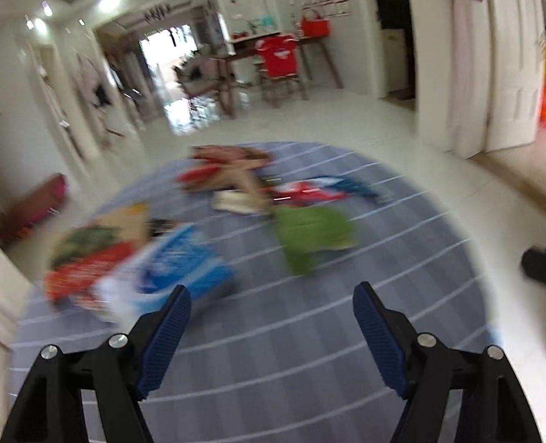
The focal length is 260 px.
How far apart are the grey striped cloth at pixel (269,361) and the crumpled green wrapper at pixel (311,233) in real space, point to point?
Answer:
0.10 m
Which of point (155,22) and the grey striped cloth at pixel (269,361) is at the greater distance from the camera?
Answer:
Point (155,22)
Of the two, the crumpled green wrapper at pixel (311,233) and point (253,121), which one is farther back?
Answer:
Point (253,121)
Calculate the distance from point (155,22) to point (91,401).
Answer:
5.64 m
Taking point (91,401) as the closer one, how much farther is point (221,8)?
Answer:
3.09 m
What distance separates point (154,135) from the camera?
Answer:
3.13 m
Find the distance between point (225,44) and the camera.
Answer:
3.74 m
